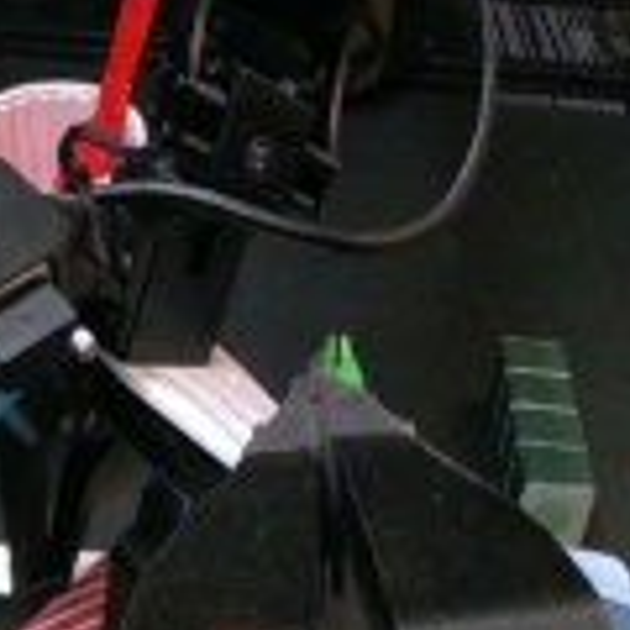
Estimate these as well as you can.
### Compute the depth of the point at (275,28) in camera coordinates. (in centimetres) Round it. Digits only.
27

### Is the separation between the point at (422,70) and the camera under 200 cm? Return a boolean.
True

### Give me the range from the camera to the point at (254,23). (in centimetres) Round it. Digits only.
27

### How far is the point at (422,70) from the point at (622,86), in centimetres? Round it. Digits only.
19

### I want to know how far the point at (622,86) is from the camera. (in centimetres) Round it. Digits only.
79

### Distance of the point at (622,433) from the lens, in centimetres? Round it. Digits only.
53

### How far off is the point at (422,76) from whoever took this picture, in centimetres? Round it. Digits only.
80

